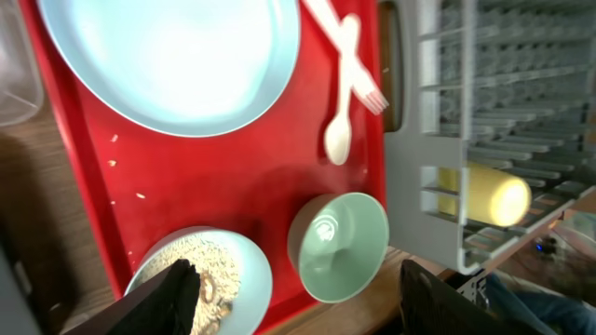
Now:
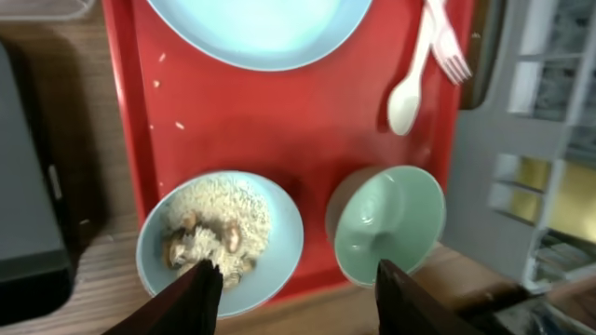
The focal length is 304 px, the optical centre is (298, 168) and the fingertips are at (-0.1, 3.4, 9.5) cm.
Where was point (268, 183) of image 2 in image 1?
[230, 232]
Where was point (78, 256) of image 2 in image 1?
out of view
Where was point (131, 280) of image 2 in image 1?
out of view
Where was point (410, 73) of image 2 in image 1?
[338, 111]
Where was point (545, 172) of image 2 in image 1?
[456, 178]
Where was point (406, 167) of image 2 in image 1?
[349, 194]
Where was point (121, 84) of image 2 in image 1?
[78, 168]
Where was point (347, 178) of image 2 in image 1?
[300, 211]
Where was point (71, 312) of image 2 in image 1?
out of view
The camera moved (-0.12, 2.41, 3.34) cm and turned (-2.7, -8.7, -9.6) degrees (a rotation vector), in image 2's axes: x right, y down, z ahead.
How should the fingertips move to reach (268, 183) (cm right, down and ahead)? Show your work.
Same point in image 1: (230, 232)
Lens distortion: small
With the camera's turn undone = (230, 232) rotated by (2.7, 8.7, 9.6) degrees = (269, 208)
Shift in y = 208 - 183 = 25 px
Pixels from centre = 208 - 168 = 40 px
Depth = (focal length * move down - pixels from centre * move ahead) / shift = (304 * 2.41 - 40 * 3.34) / 25 = (732.64 - 133.6) / 25 = 599.04 / 25 = 24.0 cm
Right of the camera = (x - centre x) * depth / focal length = (268 - 298) * 24.0 / 304 = -2.4 cm
Down from the camera = (y - centre y) * depth / focal length = (183 - 168) * 24.0 / 304 = 1.2 cm
From the fingertips = (right, down, depth) - fingertips = (-2.4, 1.2, 24.0) - (-0.1, 3.4, 9.5) = (-2.3, -2.2, 14.5) cm
Between the fingers? no
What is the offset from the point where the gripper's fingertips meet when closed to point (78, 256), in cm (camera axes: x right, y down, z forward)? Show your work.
Same point in image 1: out of view, so can't triangulate
Estimated depth ~ 21.5 cm
Right of the camera ~ -15.8 cm
Down from the camera ~ 6.3 cm
From the fingertips = (right, down, depth) - fingertips = (-15.8, 6.3, 21.5) - (-0.1, 3.4, 9.5) = (-15.7, 2.9, 12.0) cm
Between the fingers? no
